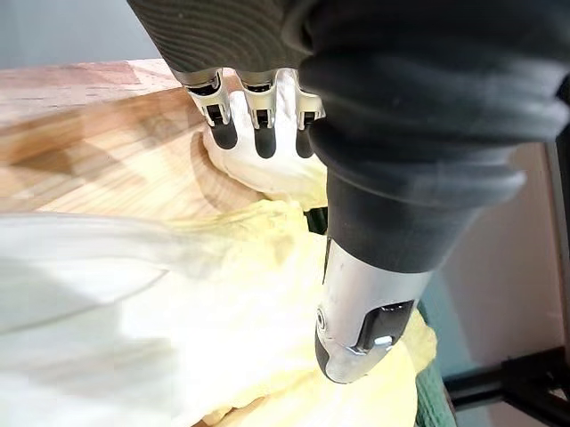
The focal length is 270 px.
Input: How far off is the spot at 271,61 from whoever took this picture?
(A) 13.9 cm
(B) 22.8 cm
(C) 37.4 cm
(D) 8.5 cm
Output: (D) 8.5 cm
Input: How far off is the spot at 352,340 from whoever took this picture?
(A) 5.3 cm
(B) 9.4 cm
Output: (B) 9.4 cm
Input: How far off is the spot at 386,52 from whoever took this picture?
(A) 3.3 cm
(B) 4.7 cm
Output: (B) 4.7 cm
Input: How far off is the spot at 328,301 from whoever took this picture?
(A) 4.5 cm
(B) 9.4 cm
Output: (B) 9.4 cm
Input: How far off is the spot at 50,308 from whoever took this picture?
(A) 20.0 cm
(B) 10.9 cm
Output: (B) 10.9 cm
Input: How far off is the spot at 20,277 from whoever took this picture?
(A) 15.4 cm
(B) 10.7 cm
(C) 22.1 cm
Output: (B) 10.7 cm
